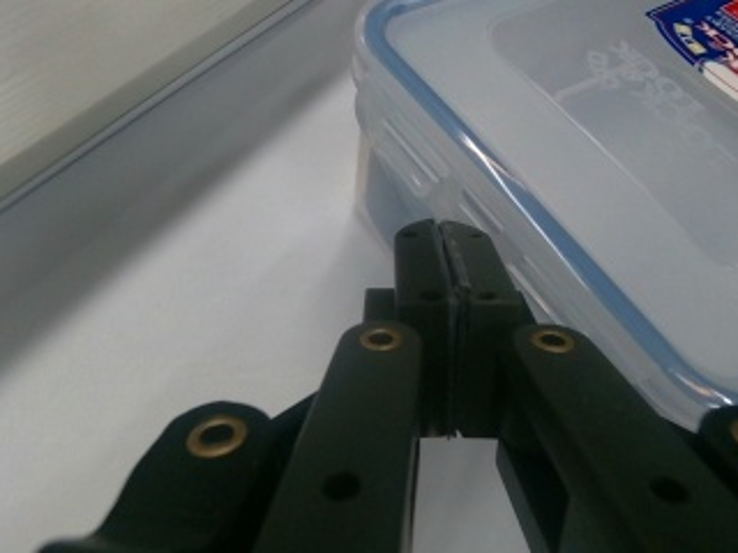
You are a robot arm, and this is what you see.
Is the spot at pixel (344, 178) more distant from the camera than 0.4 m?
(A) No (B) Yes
A
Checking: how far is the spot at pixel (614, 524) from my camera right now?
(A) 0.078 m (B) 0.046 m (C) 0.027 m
B
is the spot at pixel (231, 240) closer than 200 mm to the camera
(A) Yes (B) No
A
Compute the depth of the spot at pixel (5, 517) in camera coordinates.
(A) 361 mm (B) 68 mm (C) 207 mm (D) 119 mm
D
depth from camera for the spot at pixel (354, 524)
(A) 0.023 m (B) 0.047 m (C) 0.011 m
B
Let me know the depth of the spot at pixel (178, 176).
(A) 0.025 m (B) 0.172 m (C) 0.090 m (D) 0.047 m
B
